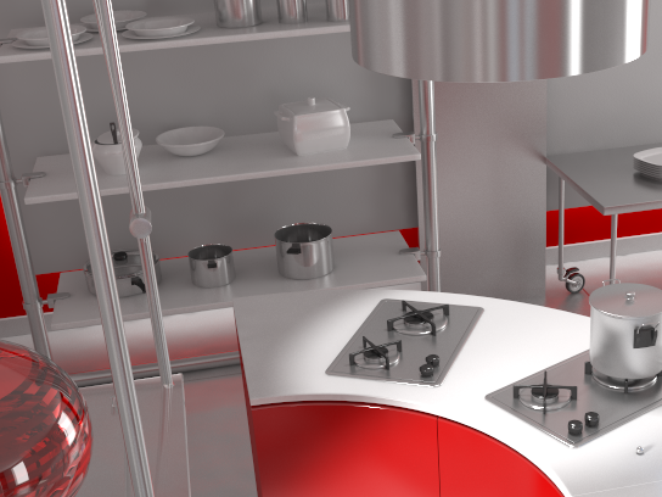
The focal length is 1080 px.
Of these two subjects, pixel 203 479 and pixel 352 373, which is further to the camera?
pixel 203 479

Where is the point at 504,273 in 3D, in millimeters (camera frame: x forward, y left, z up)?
(4981, -807, -116)

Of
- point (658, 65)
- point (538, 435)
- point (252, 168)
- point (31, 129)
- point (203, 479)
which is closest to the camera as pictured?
point (538, 435)

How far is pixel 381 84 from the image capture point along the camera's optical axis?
4.65m

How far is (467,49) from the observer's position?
208 centimetres

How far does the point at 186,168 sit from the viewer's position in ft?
13.8

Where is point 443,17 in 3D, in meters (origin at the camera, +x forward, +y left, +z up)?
(2.08, -0.22, 0.44)

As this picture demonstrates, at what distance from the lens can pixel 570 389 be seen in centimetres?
244

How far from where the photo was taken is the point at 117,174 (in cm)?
418

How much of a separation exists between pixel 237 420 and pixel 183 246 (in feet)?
3.02

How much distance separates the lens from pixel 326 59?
4.58 meters

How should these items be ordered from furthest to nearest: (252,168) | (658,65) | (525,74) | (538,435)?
1. (658,65)
2. (252,168)
3. (538,435)
4. (525,74)

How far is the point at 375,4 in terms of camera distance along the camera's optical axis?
2.18 m

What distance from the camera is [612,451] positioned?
224 cm

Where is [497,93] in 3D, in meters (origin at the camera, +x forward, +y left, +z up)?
(4.67, -0.72, 0.67)

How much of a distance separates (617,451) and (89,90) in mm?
2942

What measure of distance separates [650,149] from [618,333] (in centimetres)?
237

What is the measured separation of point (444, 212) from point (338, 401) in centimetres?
235

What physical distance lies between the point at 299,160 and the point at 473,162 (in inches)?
36.9

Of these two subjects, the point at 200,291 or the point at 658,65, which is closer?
the point at 200,291

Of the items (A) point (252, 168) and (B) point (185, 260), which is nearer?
(A) point (252, 168)

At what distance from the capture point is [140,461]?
644mm

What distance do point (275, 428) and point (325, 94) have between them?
229 cm
